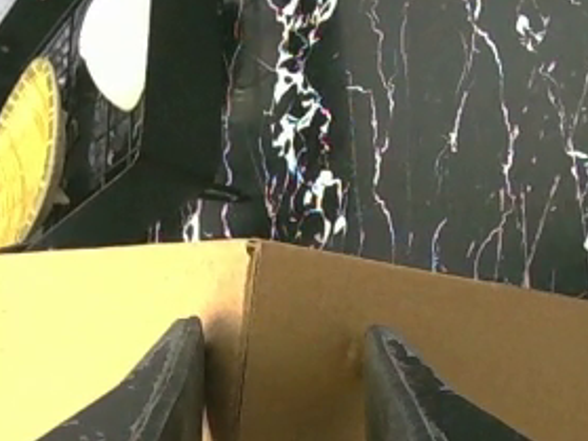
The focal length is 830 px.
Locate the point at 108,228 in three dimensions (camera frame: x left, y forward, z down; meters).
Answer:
(0.118, 0.525, 0.005)

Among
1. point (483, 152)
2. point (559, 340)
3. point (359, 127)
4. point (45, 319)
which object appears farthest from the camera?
point (359, 127)

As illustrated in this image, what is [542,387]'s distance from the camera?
175mm

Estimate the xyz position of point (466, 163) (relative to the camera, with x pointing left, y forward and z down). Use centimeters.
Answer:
(-7.4, 35.5, -2.4)

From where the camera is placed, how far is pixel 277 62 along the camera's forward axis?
498 mm

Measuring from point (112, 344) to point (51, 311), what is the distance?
0.135ft

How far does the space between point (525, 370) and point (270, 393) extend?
0.064 m

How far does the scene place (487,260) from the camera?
1.093 feet

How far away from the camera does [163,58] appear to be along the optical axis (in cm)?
47.4

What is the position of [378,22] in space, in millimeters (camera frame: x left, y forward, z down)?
(-43, 427, -102)

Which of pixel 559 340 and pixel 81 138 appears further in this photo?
pixel 81 138

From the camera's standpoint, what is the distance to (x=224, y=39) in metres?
0.558

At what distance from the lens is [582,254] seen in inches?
11.78

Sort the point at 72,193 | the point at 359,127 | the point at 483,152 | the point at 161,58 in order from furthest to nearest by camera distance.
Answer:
the point at 72,193 > the point at 161,58 > the point at 359,127 > the point at 483,152

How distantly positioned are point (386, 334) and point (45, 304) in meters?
0.113

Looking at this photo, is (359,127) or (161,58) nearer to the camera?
(359,127)

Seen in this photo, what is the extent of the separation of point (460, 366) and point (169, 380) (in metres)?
0.070

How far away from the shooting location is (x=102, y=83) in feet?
1.930

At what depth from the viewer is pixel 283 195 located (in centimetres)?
46.1

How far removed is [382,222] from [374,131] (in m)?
0.049

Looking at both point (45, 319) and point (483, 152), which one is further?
point (483, 152)

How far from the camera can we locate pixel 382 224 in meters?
0.390

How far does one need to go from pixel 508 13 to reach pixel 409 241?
10.7 centimetres
